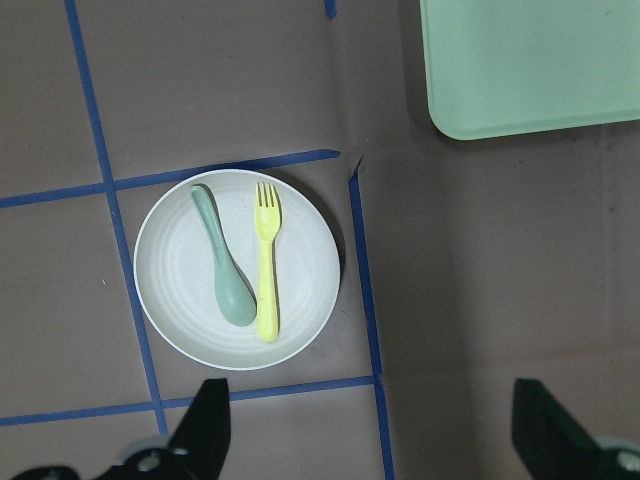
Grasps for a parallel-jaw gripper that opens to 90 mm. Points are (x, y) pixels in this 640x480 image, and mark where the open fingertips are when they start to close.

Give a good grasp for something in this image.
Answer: [[209, 275], [243, 267]]

